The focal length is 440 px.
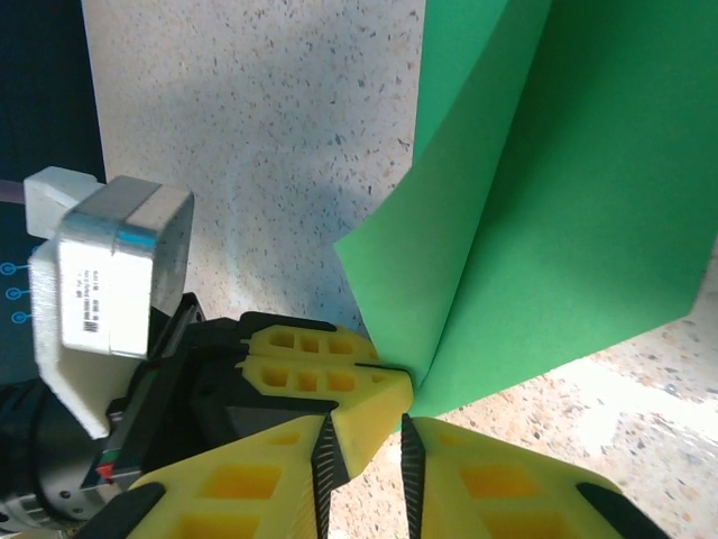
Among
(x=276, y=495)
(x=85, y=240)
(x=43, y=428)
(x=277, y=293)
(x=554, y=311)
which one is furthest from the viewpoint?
(x=277, y=293)

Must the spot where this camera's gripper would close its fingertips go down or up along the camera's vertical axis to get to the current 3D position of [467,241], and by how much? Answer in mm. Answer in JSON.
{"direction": "up", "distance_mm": 44}

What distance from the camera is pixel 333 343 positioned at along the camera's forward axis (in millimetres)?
179

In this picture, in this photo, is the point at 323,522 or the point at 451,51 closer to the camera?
the point at 323,522

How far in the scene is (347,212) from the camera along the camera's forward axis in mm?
197

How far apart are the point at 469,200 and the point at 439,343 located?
0.058 metres

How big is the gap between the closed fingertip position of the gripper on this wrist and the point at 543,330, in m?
0.068

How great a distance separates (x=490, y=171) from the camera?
126 millimetres

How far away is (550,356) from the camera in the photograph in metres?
0.131

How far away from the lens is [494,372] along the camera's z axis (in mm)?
147

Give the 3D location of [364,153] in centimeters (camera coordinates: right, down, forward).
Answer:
(0.1, -5.0, 18.1)

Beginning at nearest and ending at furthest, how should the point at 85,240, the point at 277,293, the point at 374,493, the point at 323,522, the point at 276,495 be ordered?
the point at 276,495 < the point at 323,522 < the point at 85,240 < the point at 374,493 < the point at 277,293

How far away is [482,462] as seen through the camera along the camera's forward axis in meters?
0.069

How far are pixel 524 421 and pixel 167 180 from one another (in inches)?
14.16

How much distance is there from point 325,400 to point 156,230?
0.249 feet

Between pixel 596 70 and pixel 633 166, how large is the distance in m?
0.026

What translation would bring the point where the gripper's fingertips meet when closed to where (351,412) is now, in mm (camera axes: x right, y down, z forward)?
(-4, 11, 52)

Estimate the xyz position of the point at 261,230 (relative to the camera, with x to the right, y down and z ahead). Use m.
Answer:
(-0.059, -0.026, 0.263)

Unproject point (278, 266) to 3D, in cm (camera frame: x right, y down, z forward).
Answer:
(-4.7, -0.4, 25.4)

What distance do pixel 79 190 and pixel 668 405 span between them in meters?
0.178

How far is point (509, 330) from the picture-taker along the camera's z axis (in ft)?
0.456

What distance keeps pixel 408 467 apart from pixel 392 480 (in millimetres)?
135

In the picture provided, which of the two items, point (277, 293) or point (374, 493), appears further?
point (277, 293)

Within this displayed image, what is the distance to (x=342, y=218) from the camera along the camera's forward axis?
20.0 cm

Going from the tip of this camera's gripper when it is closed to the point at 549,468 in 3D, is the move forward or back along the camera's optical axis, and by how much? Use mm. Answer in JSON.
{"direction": "back", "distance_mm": 27}

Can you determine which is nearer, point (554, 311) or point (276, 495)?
point (276, 495)

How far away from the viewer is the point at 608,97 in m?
0.106
